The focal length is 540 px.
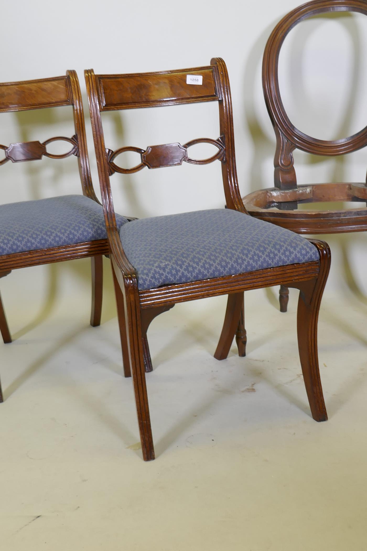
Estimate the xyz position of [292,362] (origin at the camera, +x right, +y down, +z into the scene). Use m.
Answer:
(0.37, 0.29, 1.82)

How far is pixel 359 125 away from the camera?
232 cm

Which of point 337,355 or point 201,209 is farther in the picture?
point 201,209

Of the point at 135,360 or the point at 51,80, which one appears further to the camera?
the point at 51,80

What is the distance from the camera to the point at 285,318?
220 centimetres

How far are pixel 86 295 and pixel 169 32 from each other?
1.18 meters

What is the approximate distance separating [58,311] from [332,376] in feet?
4.11

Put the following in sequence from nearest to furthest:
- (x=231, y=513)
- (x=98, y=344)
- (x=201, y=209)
(x=231, y=513)
(x=98, y=344)
(x=201, y=209)

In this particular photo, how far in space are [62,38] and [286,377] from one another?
1.56 meters

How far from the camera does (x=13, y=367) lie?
1901mm

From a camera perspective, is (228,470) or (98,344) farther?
(98,344)

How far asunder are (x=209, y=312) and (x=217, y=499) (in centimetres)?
117

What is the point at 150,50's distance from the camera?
2.20 m

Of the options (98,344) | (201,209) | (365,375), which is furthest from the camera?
(201,209)

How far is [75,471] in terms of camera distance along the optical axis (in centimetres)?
132

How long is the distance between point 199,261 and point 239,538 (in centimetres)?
59

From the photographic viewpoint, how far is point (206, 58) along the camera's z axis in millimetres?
2221

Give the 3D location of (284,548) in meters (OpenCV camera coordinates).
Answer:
(0.20, 0.53, 1.05)

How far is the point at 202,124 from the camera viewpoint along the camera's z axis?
2303 millimetres

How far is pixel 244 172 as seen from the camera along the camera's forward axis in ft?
7.82

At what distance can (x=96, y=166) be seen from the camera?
92.9 inches

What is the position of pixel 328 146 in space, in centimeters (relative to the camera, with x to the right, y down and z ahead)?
(55, -49, 206)

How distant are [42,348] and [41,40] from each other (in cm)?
121
